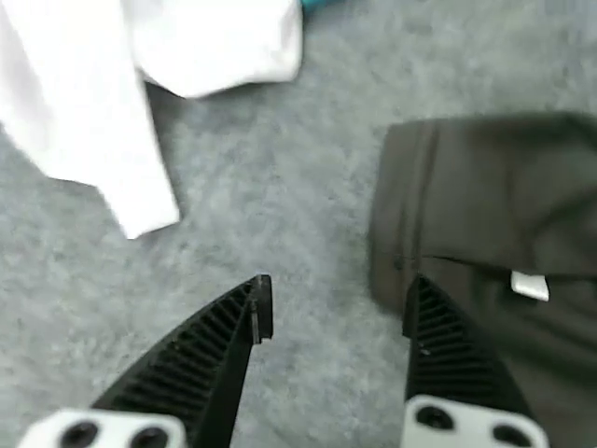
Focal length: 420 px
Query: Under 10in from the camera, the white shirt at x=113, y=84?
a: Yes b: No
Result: a: Yes
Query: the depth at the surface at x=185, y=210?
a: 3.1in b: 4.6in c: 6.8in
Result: c: 6.8in
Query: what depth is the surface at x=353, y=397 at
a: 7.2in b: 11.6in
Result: a: 7.2in
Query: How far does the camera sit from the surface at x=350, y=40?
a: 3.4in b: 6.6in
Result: b: 6.6in
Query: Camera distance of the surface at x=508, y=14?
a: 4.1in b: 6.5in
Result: b: 6.5in
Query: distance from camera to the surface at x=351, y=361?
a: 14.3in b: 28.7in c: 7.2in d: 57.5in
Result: c: 7.2in
